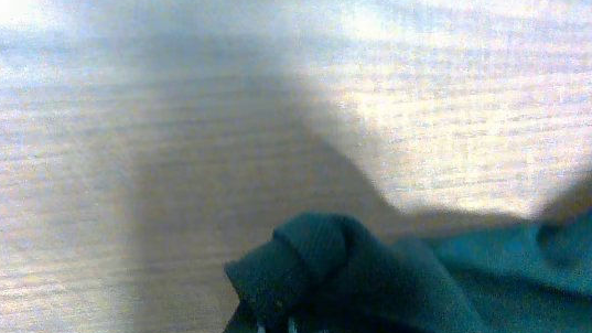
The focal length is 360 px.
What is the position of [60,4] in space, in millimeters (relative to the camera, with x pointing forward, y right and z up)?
(163, -111, 76)

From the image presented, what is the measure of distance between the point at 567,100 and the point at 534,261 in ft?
0.249

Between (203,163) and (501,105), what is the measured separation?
0.133 metres

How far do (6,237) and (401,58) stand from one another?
18.5 centimetres

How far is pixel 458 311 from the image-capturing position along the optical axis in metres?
0.136

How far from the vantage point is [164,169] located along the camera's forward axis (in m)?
0.148

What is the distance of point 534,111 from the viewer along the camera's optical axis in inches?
6.44

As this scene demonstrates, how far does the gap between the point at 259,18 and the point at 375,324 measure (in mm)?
141

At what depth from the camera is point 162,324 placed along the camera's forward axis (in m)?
0.133

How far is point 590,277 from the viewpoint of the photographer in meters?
0.142

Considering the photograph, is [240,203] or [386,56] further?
[386,56]

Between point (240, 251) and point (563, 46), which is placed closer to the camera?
point (240, 251)

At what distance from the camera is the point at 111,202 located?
0.470ft

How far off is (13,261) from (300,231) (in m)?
0.119

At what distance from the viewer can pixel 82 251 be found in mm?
138

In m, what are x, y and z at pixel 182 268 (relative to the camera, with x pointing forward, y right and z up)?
(0.138, -0.045, -0.040)

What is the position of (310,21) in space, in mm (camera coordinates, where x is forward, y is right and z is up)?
(168, 6, 67)

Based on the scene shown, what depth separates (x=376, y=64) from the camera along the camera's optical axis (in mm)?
165

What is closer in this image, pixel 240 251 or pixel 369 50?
pixel 240 251

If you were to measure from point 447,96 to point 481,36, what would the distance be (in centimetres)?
3.6

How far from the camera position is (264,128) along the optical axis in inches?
6.08
